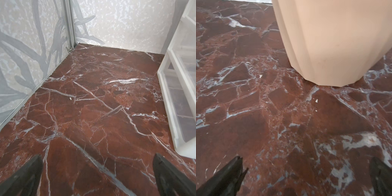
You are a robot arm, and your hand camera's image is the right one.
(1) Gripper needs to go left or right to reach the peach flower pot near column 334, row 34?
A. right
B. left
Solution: A. right
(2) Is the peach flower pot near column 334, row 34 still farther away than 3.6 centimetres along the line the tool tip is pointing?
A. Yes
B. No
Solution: A. Yes
